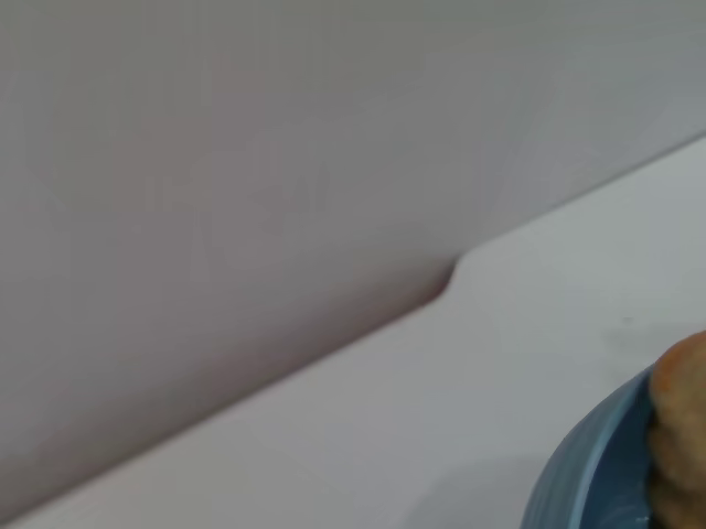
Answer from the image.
From the lens, pixel (24, 246) is about 250 millimeters away.
The distance from the camera to pixel (130, 460) comes out to 345 millimeters.
Measured from the camera, pixel (557, 265) is 443 millimeters away.
A string stretched from pixel (650, 118) to pixel (130, 460) would measure 428 millimeters.
From the camera's viewpoint, the closer of pixel (351, 342) and pixel (33, 136) is pixel (33, 136).
